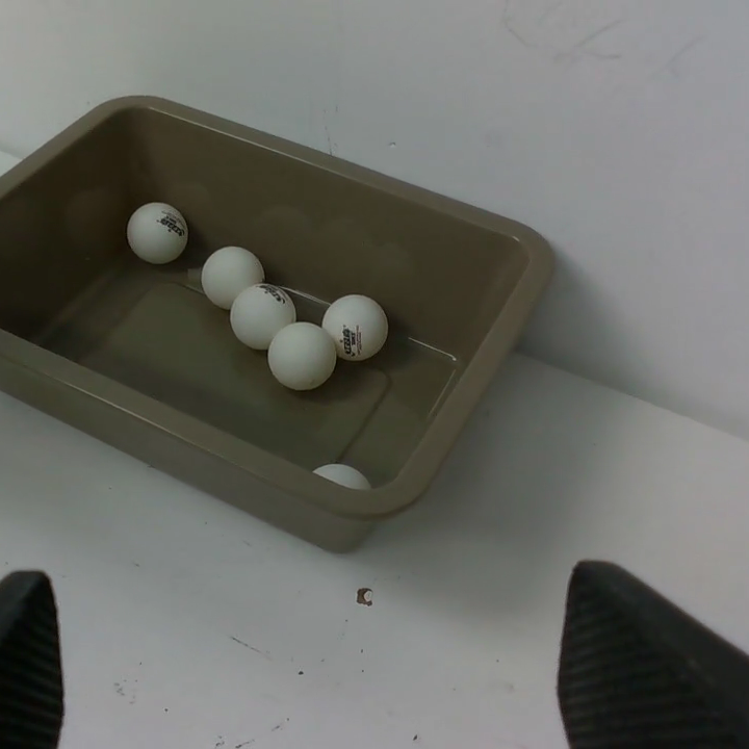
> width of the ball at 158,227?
Around 0.039 metres.
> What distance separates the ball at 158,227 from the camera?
Around 0.619 metres.
